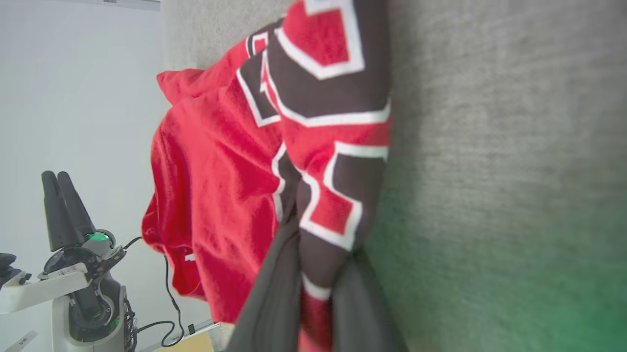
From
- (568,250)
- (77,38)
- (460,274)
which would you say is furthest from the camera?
(77,38)

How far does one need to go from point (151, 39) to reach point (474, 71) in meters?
1.08

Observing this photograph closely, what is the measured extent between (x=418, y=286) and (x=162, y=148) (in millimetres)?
177

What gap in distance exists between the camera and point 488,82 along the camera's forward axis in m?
0.05

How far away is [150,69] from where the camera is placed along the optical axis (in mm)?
833

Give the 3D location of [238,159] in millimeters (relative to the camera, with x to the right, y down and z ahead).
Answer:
(-37, -7, 122)

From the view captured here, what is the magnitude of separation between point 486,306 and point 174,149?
190 millimetres

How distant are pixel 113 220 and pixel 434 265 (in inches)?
40.21

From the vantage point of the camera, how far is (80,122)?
28.84 inches

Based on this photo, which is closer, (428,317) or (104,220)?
(428,317)

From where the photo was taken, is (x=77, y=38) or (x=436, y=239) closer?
(x=436, y=239)

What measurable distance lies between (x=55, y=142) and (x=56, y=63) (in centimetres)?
24.0

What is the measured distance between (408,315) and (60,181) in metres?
0.35

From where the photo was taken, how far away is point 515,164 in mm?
54

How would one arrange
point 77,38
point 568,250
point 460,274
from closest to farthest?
point 568,250 < point 460,274 < point 77,38

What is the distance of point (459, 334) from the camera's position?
7.3 cm

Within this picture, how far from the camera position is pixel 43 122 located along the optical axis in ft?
2.23

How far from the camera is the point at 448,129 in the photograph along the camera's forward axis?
0.06 meters

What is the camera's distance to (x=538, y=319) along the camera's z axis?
5.6 centimetres

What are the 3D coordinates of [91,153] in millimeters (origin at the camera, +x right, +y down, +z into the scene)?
(-713, -62, 752)

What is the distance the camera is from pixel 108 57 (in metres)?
0.76

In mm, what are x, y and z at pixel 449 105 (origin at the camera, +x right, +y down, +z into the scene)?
(36, -18, 62)
